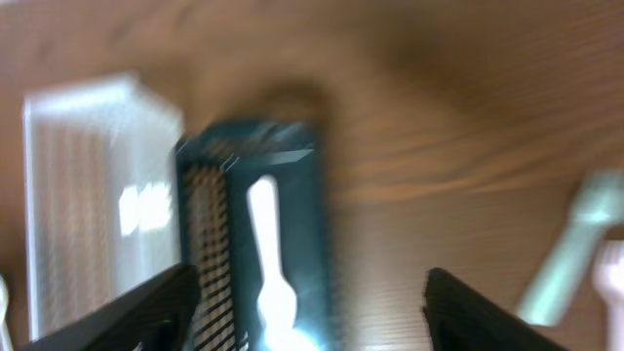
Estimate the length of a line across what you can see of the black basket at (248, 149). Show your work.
Physical size ≈ 14.1 cm
Edges: (182, 246), (326, 231)
Apparent size = √((326 − 182)² + (246 − 231)²) = 145 px
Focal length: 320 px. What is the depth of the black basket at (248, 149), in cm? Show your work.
Depth = focal length × physical size / apparent size = 320 × 14.1 / 145 = 31.1 cm
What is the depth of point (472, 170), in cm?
31.1
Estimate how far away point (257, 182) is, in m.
0.346
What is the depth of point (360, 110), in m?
0.336
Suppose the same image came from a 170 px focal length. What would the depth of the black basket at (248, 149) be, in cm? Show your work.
Depth = focal length × physical size / apparent size = 170 × 14.1 / 145 = 16.5 cm
